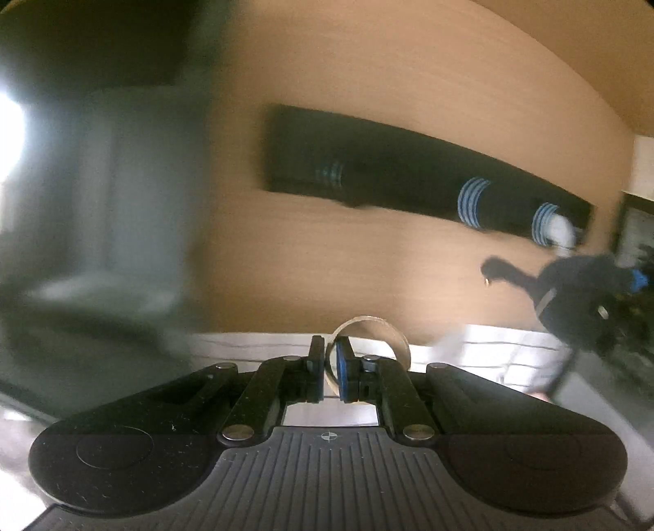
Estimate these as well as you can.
The 3D distance between the checked cloth at (254,347) and the wooden wall at (368,102) comes to 285 millimetres.
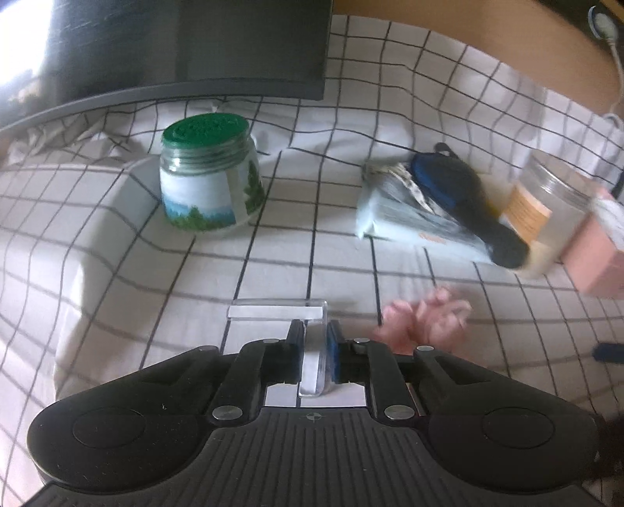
The 3D distance between point (197,107) and the green-lidded jar at (208,175) comes to 194 millimetres.
